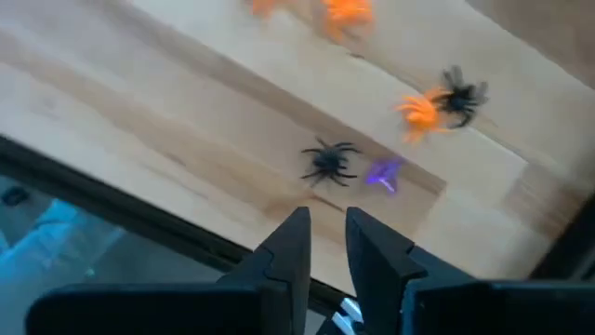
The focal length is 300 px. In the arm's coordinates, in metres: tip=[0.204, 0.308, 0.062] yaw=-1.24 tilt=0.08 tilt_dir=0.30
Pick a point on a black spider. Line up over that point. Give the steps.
Black spider: at (327, 162)
Spot straight below the gripper: (320, 164)
Offset right in the image ≈ 0.005 m
Offset up in the image ≈ 0.002 m
Image right, in the arm's axes = (cos(yaw), sin(yaw)) = (cos(-1.24), sin(-1.24)) = (0.325, -0.946)
Image up, in the arm's axes = (-sin(yaw), cos(yaw)) = (0.946, 0.325)
Move = offset right × image right + offset up × image up = 0.005 × (0.325, -0.946) + 0.002 × (0.946, 0.325) = (0.004, -0.004) m
Target = tip + move = (0.204, 0.308) + (0.004, -0.004) = (0.208, 0.304) m
Length of the move = √(0.004² + (-0.004)²) = 0.006 m
Lined up to begin with (within 0.02 m)? 0.006 < 0.02, so yes
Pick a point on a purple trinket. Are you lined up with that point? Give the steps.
Purple trinket: at (383, 174)
Spot straight below the gripper: (320, 164)
Offset right in the image ≈ 0.039 m
Offset up in the image ≈ -0.007 m
Image right, in the arm's axes = (cos(yaw), sin(yaw)) = (cos(-1.24), sin(-1.24)) = (0.325, -0.946)
Image up, in the arm's axes = (-sin(yaw), cos(yaw)) = (0.946, 0.325)
Move = offset right × image right + offset up × image up = 0.039 × (0.325, -0.946) + (-0.007) × (0.946, 0.325) = (0.006, -0.039) m
Target = tip + move = (0.204, 0.308) + (0.006, -0.039) = (0.210, 0.269) m
Length of the move = √(0.006² + (-0.039)²) = 0.039 m
Lined up (within 0.02 m)? 0.039 ≥ 0.02, so no
